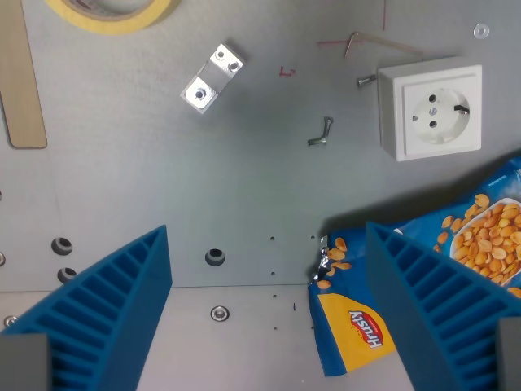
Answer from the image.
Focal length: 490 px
In a mirrored, selfie-style preview of this shot, which way from the white wall socket is the bent screw at (327,128): right or left?
Answer:
right
Plotting raw top-origin pixel (x, y) centers on a standard y-up chart, which point sits nearer the chart's top, the hex key at (381,40) or the white wall socket?
Answer:
the white wall socket
Which way, right or left in the image, would the hex key at (381,40) be shoved if the wooden strip were pushed straight into it?
Answer:
right
If the wooden strip drifted to the right in the image, would it gain clearance from the hex key at (381,40)?
Answer:
no
